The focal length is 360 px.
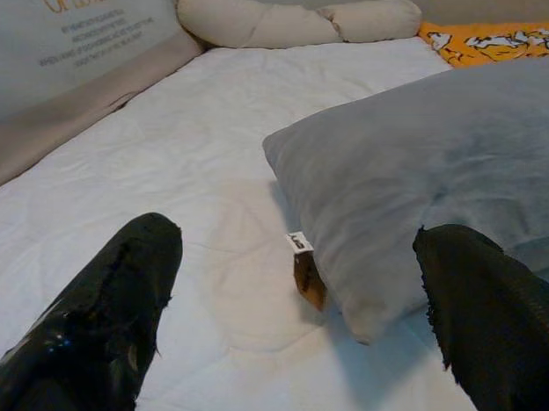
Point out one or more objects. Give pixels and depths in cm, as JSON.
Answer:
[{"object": "small tag", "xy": [299, 244], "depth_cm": 26.9}]

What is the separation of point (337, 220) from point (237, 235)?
0.566 ft

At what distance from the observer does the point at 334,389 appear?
0.847ft

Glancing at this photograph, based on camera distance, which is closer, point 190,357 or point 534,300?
point 534,300

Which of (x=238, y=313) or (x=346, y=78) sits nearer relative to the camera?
(x=238, y=313)

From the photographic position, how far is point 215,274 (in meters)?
0.346

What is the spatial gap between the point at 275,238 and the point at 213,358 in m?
0.139

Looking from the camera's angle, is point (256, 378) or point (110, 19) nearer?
point (256, 378)

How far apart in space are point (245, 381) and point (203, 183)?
27.6cm

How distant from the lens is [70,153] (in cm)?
58.6

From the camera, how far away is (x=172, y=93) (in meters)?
0.797

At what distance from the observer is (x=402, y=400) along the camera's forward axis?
251 mm

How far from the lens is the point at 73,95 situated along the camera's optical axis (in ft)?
2.252

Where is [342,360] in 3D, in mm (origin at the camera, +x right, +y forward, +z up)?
(51, 272, -116)

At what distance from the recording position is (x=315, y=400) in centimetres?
25.4

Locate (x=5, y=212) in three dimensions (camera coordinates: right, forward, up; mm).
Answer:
(-342, 456, -9)

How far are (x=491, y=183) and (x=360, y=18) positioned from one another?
99.7 cm

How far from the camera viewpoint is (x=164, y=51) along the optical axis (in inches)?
37.46
